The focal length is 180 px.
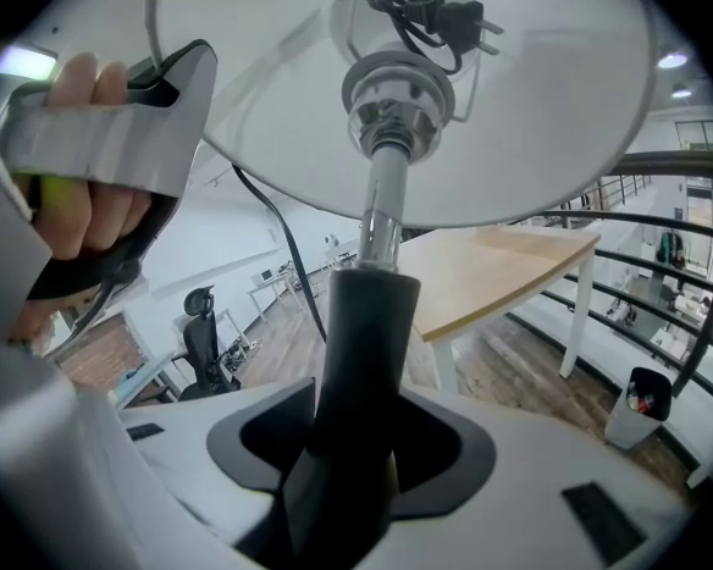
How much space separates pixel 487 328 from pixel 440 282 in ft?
3.26

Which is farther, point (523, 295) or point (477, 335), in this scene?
point (477, 335)

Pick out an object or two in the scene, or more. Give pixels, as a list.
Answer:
- stem [376,211]

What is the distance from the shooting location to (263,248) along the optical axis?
15.721ft

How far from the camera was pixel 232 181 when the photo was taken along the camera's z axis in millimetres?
3331

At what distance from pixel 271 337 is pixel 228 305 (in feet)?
3.85

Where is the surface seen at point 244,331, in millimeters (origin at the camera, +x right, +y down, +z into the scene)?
(-2215, 926, 3285)

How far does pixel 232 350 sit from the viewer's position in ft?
7.76

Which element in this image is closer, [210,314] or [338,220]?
[210,314]

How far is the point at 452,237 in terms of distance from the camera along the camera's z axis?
3.458ft

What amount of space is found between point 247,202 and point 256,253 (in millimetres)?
1542

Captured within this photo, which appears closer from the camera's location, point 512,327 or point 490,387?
point 490,387

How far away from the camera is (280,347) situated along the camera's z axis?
228.1 cm

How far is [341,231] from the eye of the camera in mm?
5107

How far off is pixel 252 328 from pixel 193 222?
2328mm

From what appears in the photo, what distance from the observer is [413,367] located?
1.21 meters

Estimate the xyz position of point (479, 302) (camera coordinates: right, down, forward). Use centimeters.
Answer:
(29.9, 4.2, 40.1)

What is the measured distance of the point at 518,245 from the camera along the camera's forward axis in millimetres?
567
